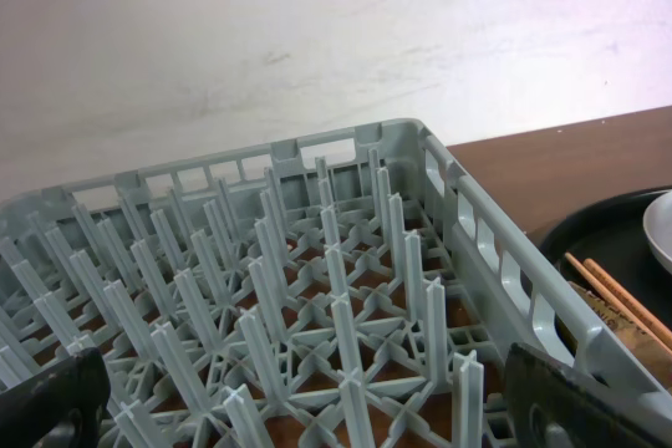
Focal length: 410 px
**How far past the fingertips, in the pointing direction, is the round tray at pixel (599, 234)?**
25 cm

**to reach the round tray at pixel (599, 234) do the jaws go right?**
yes

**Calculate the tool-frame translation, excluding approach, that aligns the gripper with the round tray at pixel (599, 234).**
26 cm right and 9 cm down

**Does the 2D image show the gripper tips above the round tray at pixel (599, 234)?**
no

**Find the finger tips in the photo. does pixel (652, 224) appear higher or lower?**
higher

